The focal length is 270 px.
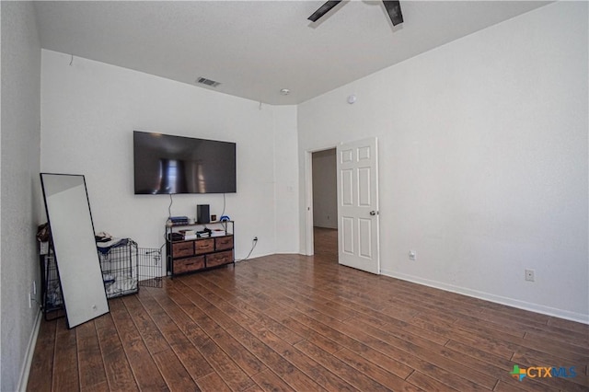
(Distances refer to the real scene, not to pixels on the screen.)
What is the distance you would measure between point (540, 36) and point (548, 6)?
251 mm

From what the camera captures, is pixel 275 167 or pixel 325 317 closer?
pixel 325 317

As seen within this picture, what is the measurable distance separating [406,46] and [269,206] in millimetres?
3395

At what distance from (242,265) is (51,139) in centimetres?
304

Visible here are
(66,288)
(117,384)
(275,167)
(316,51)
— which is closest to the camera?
(117,384)

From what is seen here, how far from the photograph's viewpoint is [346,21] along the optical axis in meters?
2.78

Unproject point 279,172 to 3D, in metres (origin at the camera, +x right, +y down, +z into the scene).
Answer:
(-0.30, -0.47, 5.34)

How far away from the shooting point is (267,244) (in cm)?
521

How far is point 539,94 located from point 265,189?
4.03 m

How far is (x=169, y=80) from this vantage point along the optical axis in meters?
4.09

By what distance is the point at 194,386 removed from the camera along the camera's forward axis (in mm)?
1699

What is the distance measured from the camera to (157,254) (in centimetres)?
393

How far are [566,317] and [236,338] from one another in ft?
9.96

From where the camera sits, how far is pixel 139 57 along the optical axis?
342 cm

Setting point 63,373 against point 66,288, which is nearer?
point 63,373

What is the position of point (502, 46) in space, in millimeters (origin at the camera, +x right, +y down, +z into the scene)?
(2201, -1579, 2830)

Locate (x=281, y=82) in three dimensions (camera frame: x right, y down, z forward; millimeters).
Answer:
(-211, -1796, 4234)

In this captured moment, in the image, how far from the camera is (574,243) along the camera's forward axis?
2.47m

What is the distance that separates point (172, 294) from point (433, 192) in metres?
3.49

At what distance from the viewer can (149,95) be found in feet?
12.8

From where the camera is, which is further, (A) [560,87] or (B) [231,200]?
(B) [231,200]

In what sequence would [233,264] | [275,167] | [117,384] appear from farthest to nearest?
[275,167] > [233,264] > [117,384]

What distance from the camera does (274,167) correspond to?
5.35m
